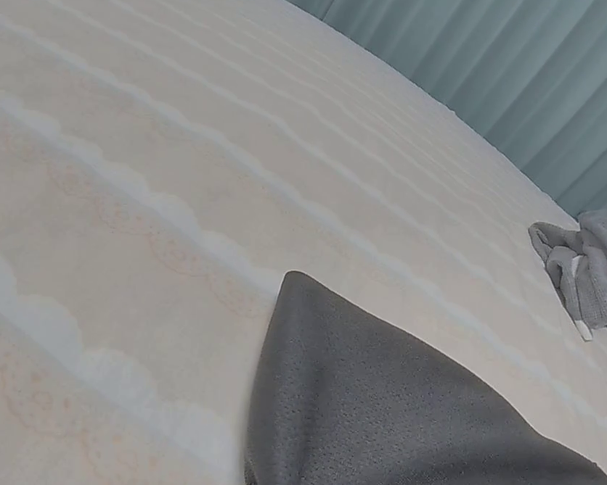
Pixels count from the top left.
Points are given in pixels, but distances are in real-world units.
d(pixel <592, 309>, pixel <536, 281>):
0.07 m
nearest to cam (pixel <287, 208>|pixel <335, 464>):
Pixel <335, 464>
sensor-to-pixel <457, 283> distance:
0.26 m
pixel <592, 309> or pixel <39, 80> farther away:
Pixel <592, 309>
distance from camera to pixel <142, 364>:
0.11 m
